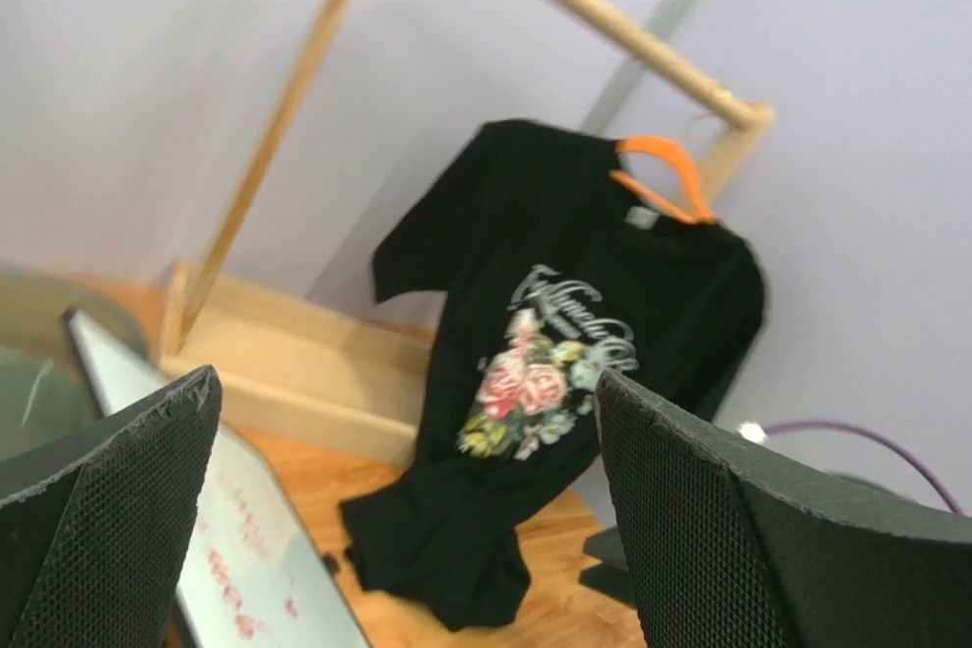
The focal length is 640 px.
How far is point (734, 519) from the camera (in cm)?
8.4
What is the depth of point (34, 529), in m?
0.075
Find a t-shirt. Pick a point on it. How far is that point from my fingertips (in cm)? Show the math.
Where the fingertips would meet: at (406, 381), depth ≈ 14.9 cm
T-shirt: at (601, 280), depth ≈ 83.3 cm
Forward = object depth − fingertip depth = 83.3 − 14.9 = 68.4 cm
Right of the fingertips ≈ 25.0 cm
Down from the fingertips ≈ -4.4 cm
Total distance = √(forward² + right² + down²) = √(68.4² + 25.0² + (-4.4)²) = 73.0 cm
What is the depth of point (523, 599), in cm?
68.7
